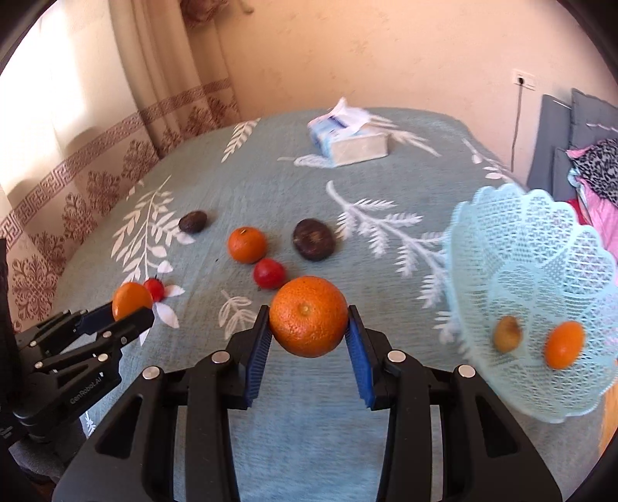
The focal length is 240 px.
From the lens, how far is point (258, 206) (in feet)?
0.992

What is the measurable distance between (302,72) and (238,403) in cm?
116.9

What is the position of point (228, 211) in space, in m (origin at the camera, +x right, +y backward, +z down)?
(-0.105, -0.308, -0.057)

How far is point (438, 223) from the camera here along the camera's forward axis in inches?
9.04

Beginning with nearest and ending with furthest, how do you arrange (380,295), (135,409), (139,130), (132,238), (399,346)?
(135,409) < (399,346) < (380,295) < (132,238) < (139,130)

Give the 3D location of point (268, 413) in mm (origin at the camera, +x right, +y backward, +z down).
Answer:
(-26, -137, 111)

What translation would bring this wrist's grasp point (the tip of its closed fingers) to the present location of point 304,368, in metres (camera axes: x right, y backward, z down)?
(-0.003, -0.030, 0.047)

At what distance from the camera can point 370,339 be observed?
91 mm

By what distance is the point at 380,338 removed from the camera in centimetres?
9.0

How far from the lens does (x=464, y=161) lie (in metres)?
0.302

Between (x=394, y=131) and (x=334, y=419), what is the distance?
18.26 inches

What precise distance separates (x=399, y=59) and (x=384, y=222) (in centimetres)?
101.6

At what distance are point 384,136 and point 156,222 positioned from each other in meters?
0.385

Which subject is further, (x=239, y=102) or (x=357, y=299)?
(x=239, y=102)

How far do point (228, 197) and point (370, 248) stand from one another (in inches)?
8.67

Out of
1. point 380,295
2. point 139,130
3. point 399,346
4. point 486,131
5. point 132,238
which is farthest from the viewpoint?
point 486,131

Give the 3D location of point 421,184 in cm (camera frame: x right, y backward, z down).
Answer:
(15.2, -27.8, -9.1)

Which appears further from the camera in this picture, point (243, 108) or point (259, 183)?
point (243, 108)

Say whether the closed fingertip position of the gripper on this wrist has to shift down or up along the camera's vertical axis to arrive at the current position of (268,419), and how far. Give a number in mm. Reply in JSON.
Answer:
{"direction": "down", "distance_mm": 78}

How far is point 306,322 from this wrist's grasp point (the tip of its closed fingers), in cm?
3.1

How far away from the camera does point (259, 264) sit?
204 mm

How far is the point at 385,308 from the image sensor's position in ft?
0.590

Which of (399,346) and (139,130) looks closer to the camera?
(399,346)

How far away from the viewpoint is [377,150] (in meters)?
0.325

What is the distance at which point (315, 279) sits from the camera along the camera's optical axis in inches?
4.41

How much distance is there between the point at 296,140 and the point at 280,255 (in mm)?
287

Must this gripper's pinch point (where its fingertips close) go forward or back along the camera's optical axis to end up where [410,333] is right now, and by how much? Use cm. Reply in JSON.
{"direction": "forward", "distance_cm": 3.2}
